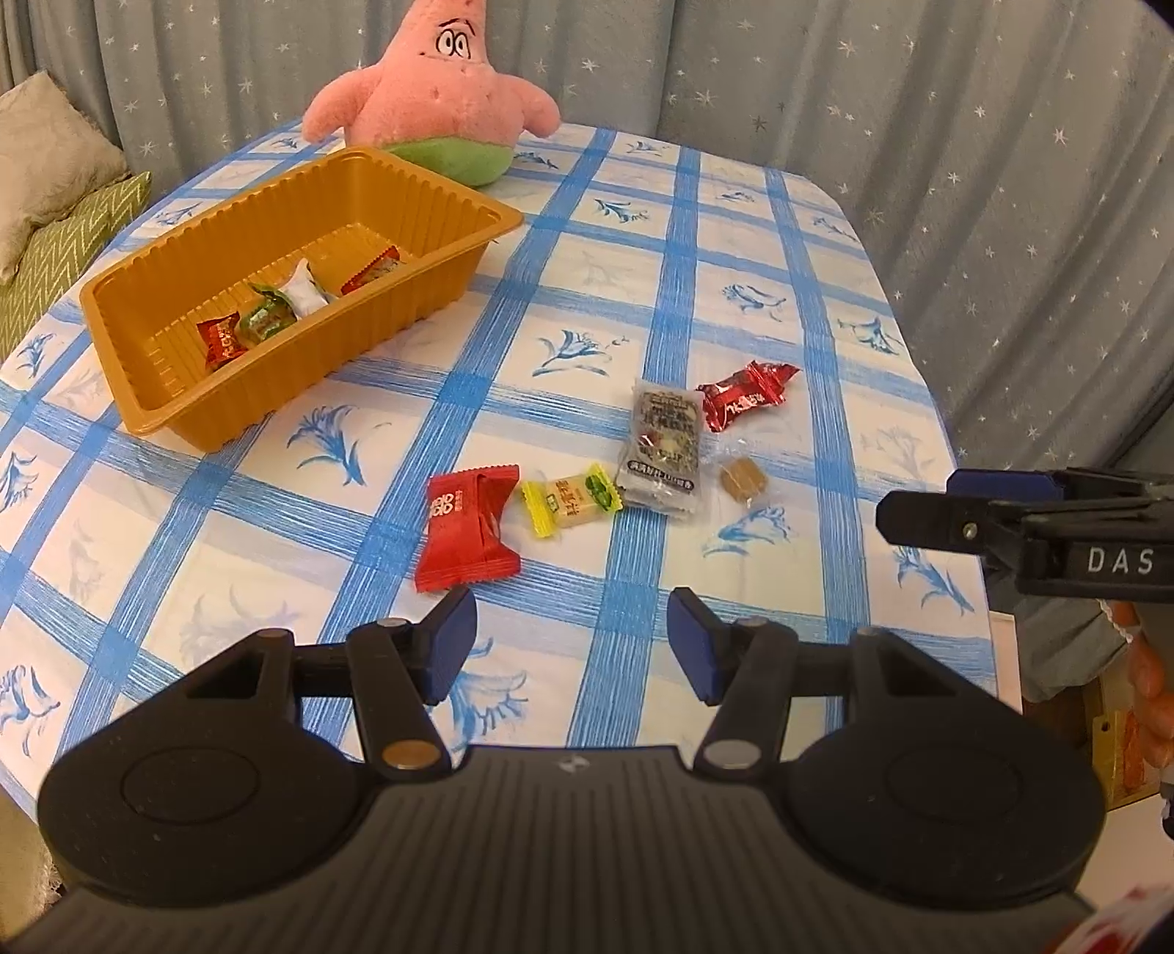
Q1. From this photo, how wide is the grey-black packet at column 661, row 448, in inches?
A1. It measures about 1.5 inches.

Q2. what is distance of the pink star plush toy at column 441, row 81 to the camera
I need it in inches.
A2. It's roughly 14.8 inches from the lens.

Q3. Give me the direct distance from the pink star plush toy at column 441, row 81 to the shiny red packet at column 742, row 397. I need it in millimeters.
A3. My estimate is 363 millimeters.

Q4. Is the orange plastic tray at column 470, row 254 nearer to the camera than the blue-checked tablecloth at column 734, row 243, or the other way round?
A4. The orange plastic tray, it seems.

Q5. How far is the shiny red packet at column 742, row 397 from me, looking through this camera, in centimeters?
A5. Depth: 32.7 centimeters.

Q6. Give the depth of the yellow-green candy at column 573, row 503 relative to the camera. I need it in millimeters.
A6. The yellow-green candy at column 573, row 503 sits about 267 millimeters away.

